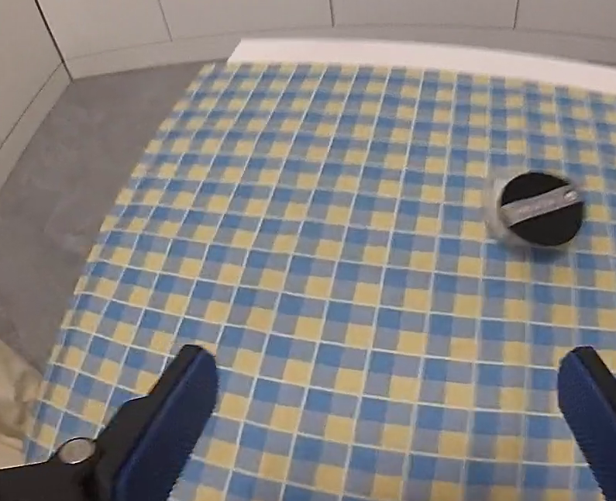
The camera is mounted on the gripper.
The surface at column 479, row 351 appears at a camera distance of 24.4 cm.
Along the camera's viewing axis, the surface at column 35, row 133 is 124.8 cm out.
From the lens, the surface at column 295, row 389 is about 25.1 cm away.
The depth at the surface at column 482, row 247 is 28.0 cm.
In this image, the depth of the surface at column 563, row 457 is roughly 20.1 cm.
Measured from the camera, the surface at column 556, row 51 is 105.2 cm away.
